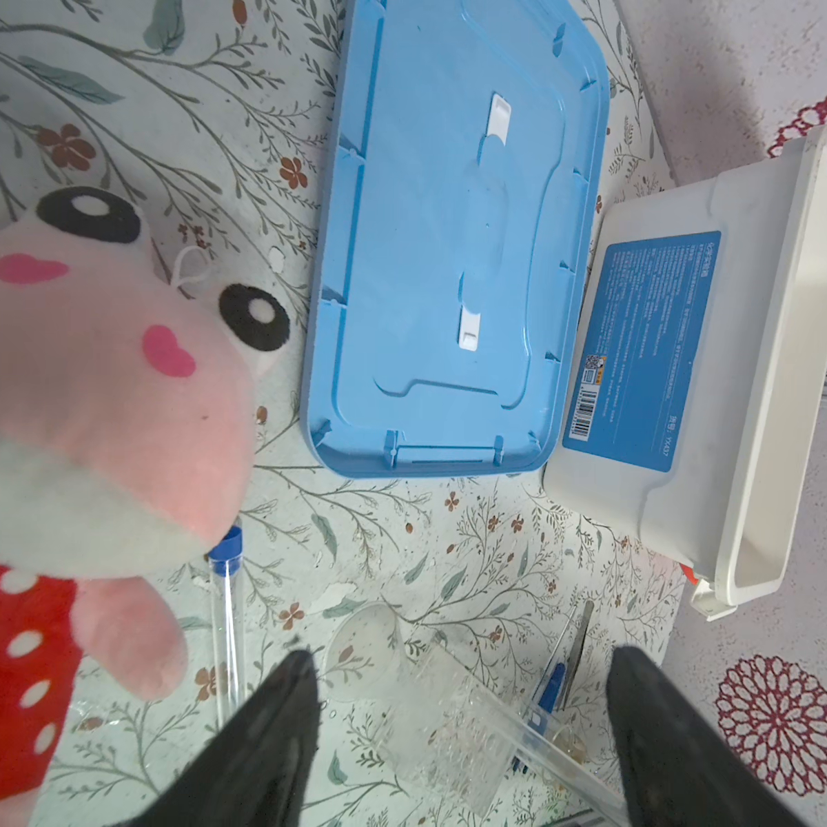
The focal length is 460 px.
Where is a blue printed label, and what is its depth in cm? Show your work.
Pixel: (644, 334)
Edges: (615, 459), (663, 237)
Apparent size = √((663 − 615)² + (459 − 237)²) = 227 px
True size ≈ 18.1 cm
Distance = focal length × true size / apparent size = 460 × 18.1 / 227 = 36.7 cm
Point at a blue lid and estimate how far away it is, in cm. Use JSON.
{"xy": [474, 96], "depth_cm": 30.7}
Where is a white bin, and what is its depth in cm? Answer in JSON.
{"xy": [712, 512], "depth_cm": 31.8}
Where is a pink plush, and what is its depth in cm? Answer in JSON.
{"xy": [51, 426], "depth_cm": 12.0}
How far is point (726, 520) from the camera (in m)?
0.30
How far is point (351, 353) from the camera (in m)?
0.27
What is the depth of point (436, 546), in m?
0.35
